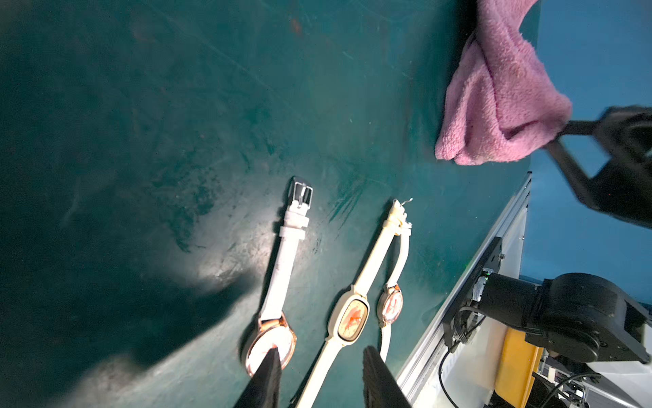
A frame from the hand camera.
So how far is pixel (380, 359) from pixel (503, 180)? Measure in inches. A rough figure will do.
It's about 16 inches.

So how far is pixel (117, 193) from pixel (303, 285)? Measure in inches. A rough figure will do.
It's about 4 inches.

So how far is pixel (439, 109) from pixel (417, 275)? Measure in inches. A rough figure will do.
It's about 6 inches.

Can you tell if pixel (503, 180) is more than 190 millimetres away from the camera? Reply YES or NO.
YES

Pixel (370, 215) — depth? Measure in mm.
166 millimetres or so.

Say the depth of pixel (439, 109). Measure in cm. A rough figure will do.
20 centimetres or so.

